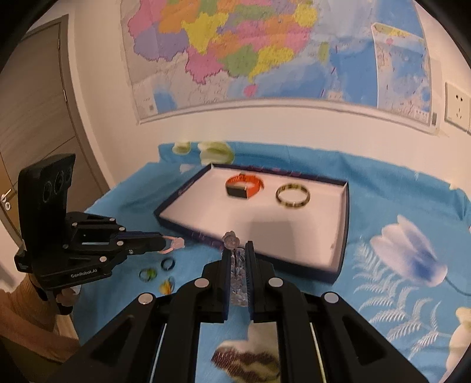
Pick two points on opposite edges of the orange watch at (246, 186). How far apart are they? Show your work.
Actual size ≈ 7.0 cm
Edges: (225, 183), (260, 188)
Size in the image = sqrt((260 - 225)^2 + (188 - 183)^2) = 35 px
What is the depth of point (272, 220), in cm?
27.7
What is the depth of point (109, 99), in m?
0.62
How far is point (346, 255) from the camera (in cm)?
20.1
